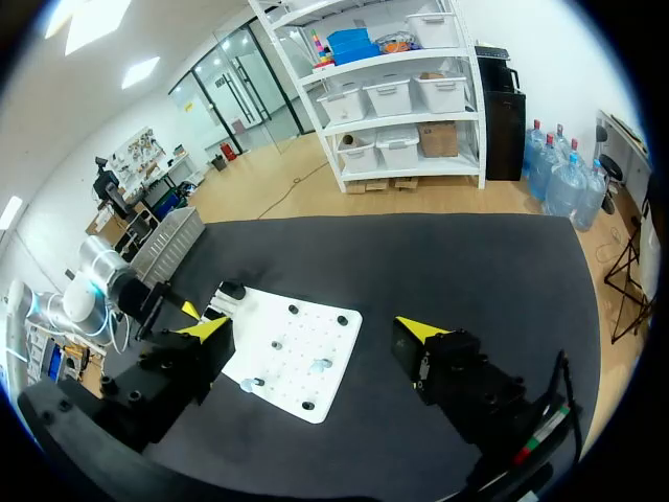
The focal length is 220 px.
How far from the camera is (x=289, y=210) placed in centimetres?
196.9

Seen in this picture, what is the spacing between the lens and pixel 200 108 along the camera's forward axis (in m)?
3.395

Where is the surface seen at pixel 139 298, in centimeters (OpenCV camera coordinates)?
(-32.2, 9.7, 28.5)

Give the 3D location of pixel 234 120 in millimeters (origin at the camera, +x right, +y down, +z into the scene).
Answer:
(-1674, -2387, 3567)

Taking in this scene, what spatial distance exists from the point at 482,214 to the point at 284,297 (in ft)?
1.188

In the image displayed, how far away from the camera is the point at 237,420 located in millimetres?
225

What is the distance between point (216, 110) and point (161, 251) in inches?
166.20

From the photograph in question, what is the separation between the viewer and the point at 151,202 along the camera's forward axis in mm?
2937

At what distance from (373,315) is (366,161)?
1.481 metres

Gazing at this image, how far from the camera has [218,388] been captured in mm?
271

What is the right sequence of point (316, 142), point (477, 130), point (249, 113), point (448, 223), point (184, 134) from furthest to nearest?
point (184, 134)
point (249, 113)
point (316, 142)
point (477, 130)
point (448, 223)

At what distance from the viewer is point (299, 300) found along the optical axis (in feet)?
1.082

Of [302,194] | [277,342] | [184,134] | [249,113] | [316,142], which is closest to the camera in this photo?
[277,342]

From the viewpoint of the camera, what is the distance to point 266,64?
2.506 meters

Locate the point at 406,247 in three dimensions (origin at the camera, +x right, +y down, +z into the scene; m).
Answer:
(0.132, 0.005, 0.328)

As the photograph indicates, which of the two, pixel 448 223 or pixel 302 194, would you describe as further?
pixel 302 194

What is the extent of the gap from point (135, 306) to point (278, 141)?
3.756 meters

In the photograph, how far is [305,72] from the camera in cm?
130.5

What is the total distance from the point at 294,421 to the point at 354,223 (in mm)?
343

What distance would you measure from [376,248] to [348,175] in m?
1.491

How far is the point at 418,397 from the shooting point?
18.3 centimetres

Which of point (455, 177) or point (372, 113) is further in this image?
point (455, 177)
